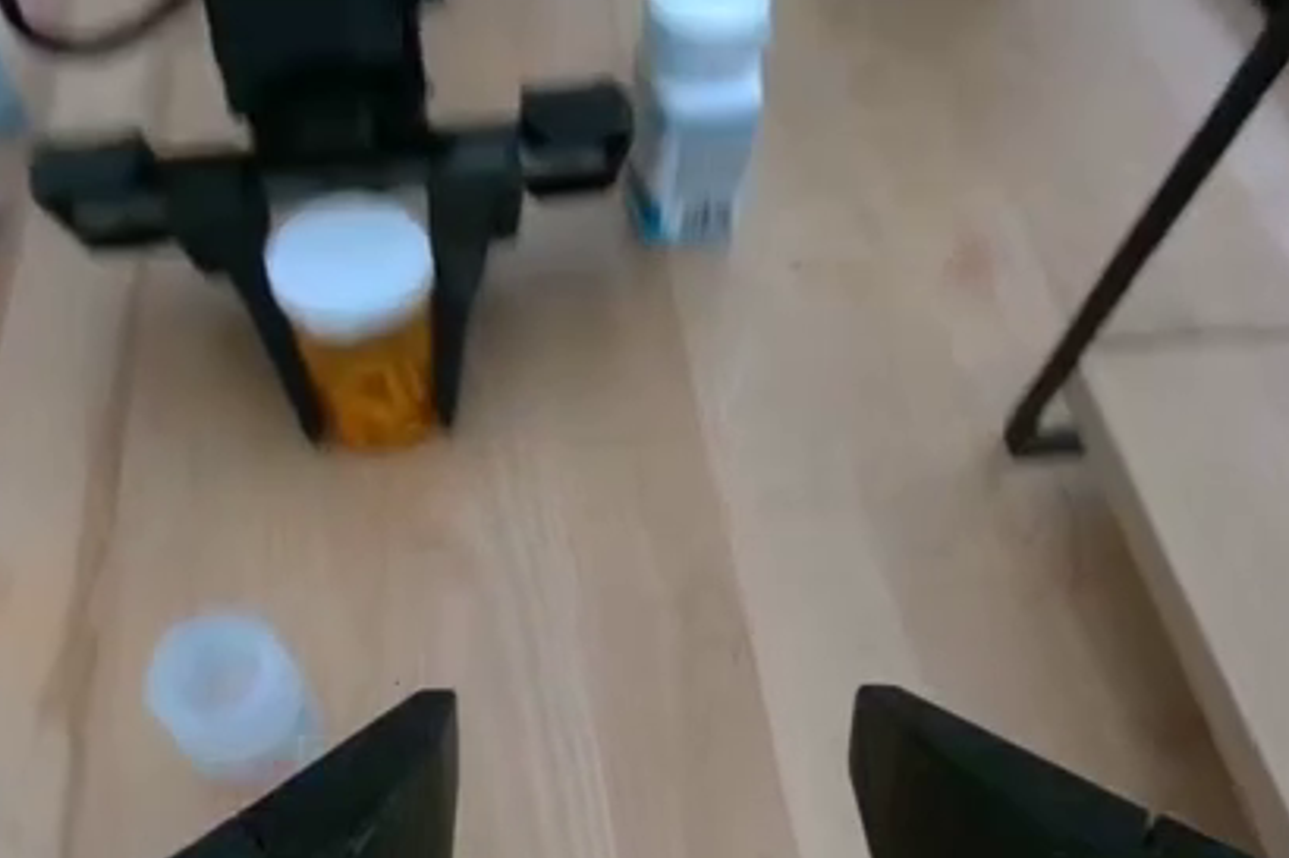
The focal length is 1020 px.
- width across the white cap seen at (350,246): 4.5 centimeters
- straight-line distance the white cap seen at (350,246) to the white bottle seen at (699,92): 12.9 centimeters
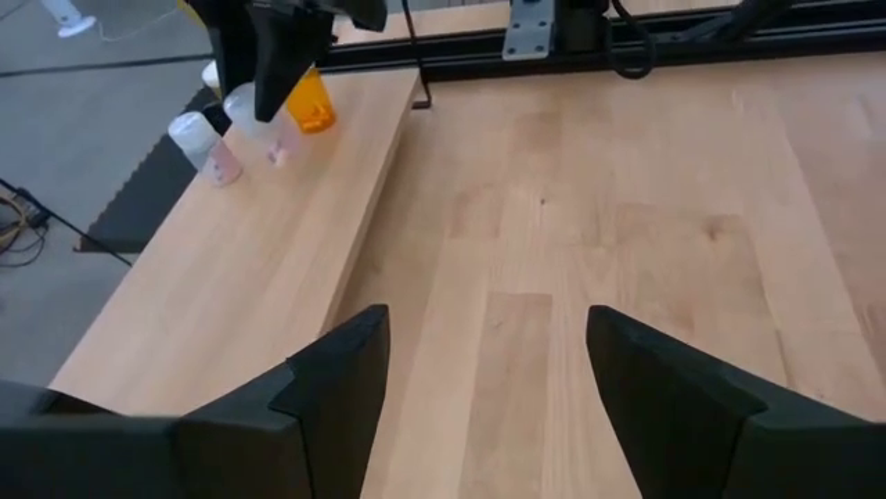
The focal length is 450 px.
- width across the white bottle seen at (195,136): 3.2 centimeters
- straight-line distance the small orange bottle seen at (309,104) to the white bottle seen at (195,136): 10.1 centimeters
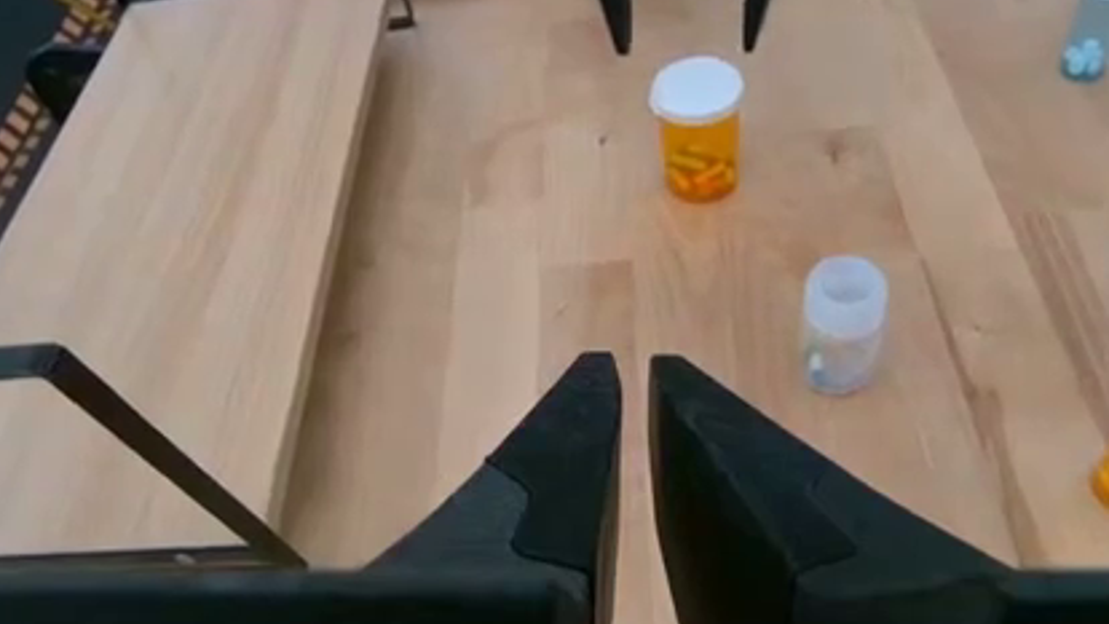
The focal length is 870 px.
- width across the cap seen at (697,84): 4.3 centimeters
